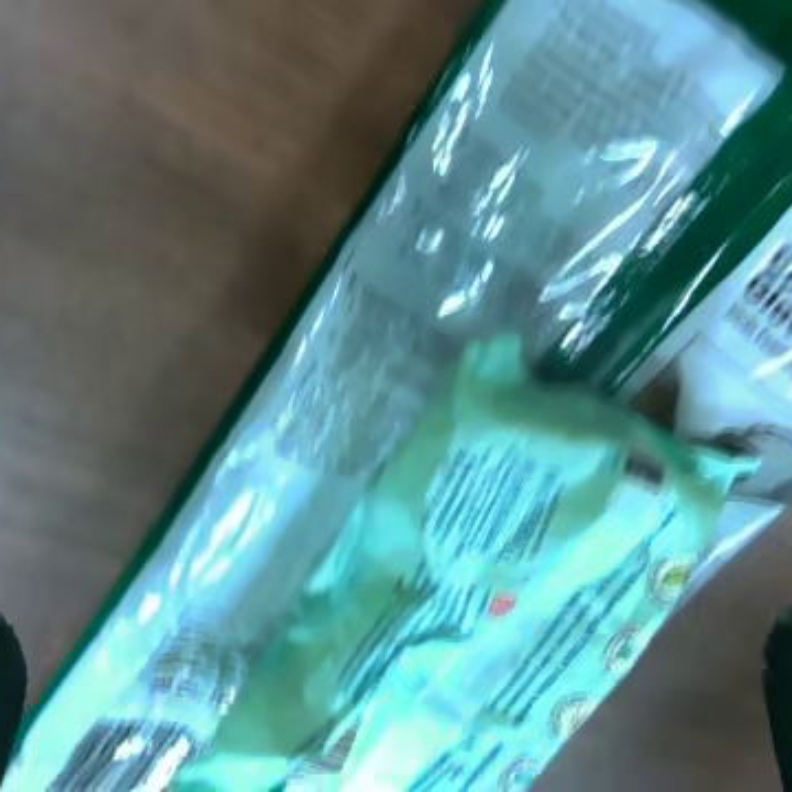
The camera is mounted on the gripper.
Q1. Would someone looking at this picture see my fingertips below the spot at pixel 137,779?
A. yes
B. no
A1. B.

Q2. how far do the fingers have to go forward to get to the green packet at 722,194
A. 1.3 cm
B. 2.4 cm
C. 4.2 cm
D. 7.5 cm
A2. D.

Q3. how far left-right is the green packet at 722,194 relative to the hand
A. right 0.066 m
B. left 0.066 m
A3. A.

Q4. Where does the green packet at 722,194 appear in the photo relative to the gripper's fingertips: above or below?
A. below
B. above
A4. B.

